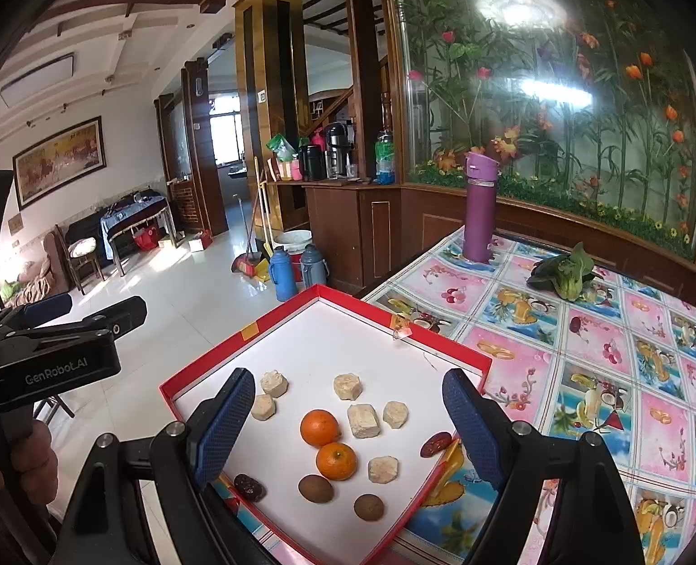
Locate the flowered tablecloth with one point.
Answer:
(623, 397)

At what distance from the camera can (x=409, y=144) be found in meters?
1.383

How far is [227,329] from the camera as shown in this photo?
161.6cm

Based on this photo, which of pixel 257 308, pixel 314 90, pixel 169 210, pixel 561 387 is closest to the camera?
pixel 561 387

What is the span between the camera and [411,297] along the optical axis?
0.428 metres

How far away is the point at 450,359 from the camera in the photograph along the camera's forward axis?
0.982 ft

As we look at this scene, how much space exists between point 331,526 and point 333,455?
0.062 m

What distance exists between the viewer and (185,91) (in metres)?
2.473

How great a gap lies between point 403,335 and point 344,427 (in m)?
0.130

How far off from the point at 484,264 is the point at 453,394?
1.615ft

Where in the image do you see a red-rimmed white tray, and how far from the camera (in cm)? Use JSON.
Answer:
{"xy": [243, 336], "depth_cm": 31.8}

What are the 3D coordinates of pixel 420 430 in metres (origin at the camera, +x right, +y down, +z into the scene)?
(0.068, 0.138, 0.228)

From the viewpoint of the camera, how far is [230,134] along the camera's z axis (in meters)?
4.521

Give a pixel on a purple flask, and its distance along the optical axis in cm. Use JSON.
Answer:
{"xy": [481, 212], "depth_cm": 49.4}

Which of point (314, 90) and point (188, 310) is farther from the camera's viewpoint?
point (314, 90)

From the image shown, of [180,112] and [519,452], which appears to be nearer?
[519,452]

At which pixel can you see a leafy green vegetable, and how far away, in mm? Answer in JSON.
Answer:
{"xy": [564, 273], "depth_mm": 363}

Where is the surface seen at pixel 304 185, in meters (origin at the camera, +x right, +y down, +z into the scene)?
(-0.274, -0.614, 1.670)

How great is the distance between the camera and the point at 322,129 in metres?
1.778

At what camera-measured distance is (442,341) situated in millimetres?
302

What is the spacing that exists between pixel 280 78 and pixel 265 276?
1595mm
